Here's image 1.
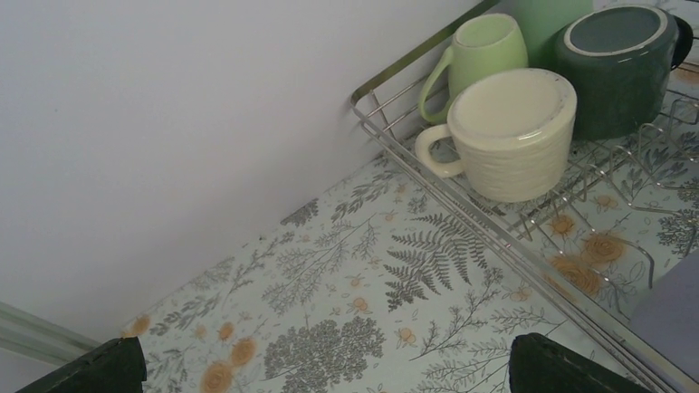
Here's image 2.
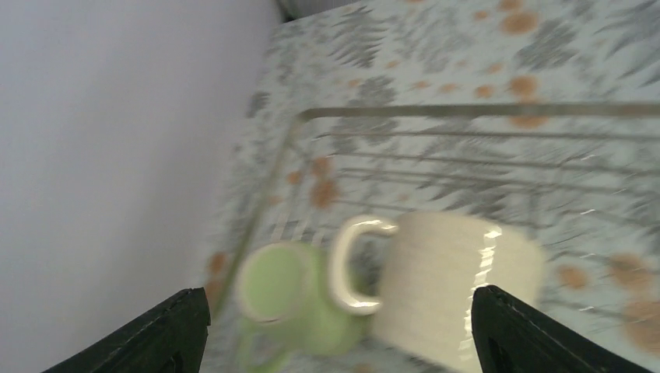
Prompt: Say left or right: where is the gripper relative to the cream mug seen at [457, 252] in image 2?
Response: left

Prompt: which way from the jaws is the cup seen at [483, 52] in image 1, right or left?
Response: right

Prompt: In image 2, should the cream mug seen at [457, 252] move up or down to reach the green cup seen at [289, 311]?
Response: down

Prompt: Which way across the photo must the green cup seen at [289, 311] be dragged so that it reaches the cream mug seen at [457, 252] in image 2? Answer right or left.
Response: right

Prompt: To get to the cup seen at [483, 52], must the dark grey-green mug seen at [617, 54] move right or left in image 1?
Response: left

